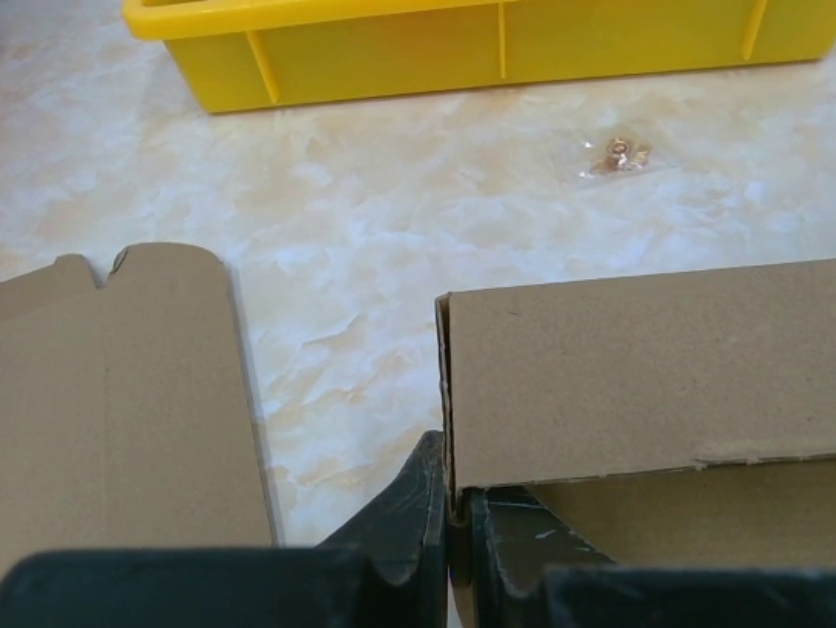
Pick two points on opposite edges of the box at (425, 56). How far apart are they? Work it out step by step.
Real size ≈ 33.4 cm
Edge pixels: (172, 56), (821, 56)
Size in pixels = 821 − 172 = 649 px
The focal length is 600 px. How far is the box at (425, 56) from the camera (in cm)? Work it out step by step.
Distance from the camera = focal length × real size ÷ size in pixels = 600 × 33.4 ÷ 649 = 30.9 cm
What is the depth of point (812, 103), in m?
0.29
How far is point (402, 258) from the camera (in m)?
0.26
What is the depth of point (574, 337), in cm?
11.2
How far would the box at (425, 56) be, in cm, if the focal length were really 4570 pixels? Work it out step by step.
Distance from the camera = focal length × real size ÷ size in pixels = 4570 × 33.4 ÷ 649 = 235.2 cm
